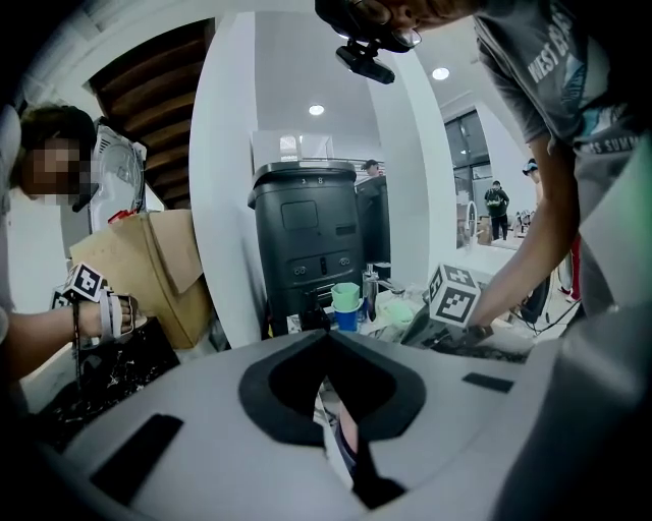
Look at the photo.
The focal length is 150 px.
For this image, determine the depth of the point at 385,362. Tell me briefly.
Looks like 0.06 m.
The point at 453,311 and the point at 367,189: how much farther off is the second one? Tell me briefly.
It's 0.83 m deeper.
how far away is the point at 330,390 from the camera in this shot
Tell me briefly.
0.33 m or so.
Give me the range from the camera to the point at 371,122. Tell me briefly.
Roughly 3.68 m.
How far off is the point at 249,182 from whoever took this picture? Tell me briefly.
About 1.28 m.
What's the distance to the point at 414,154 from the camera position? Tell me briefly.
It's roughly 0.49 m from the lens.
